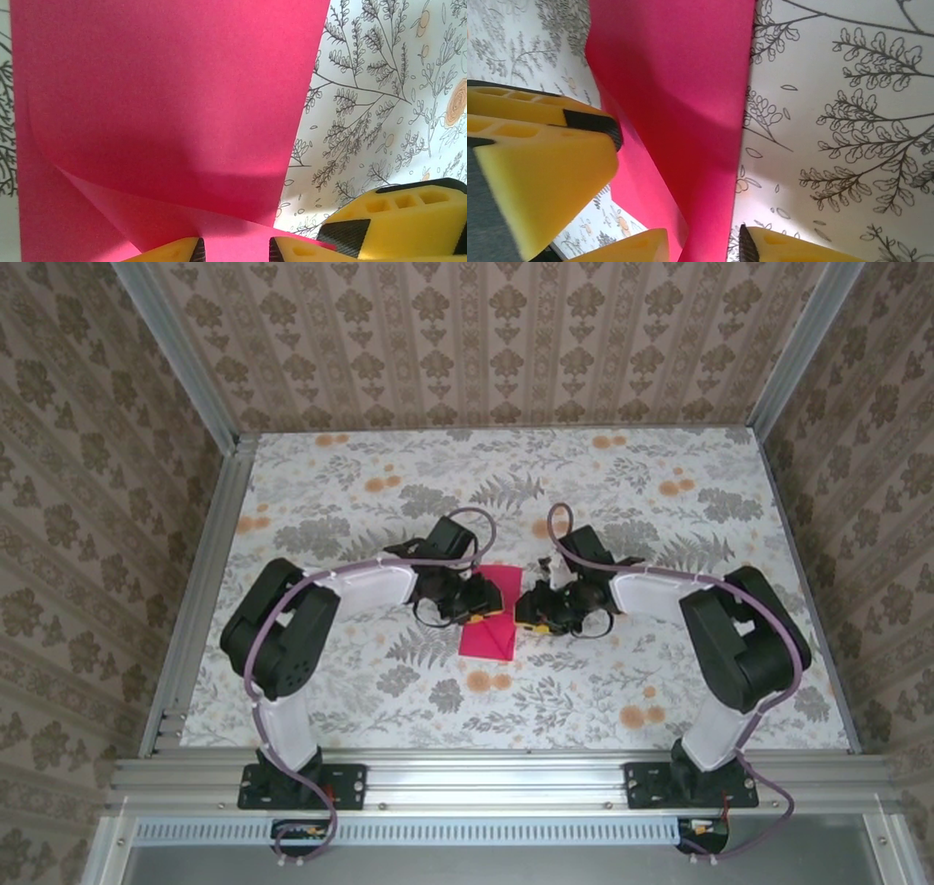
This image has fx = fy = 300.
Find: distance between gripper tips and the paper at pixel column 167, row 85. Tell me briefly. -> approx 54 millimetres
